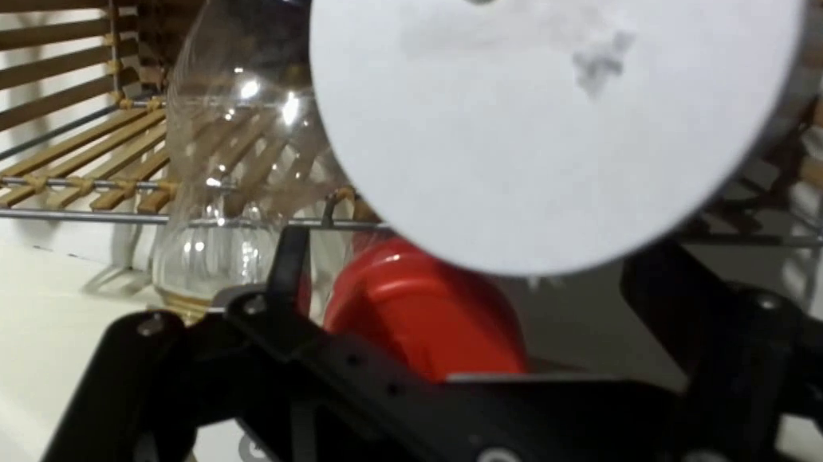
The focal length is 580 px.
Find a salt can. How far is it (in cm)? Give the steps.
Location: (555, 88)
Opposite edges: (314, 82), (785, 82)
Span in pixels = 785 − 314 = 471 px
True span ≈ 8.0 cm
Depth = focal length × true span / span in pixels = 580 × 8.0 / 471 = 9.9 cm
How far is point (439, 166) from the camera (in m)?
0.107
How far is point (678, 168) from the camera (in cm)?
8.2
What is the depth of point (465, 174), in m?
0.104
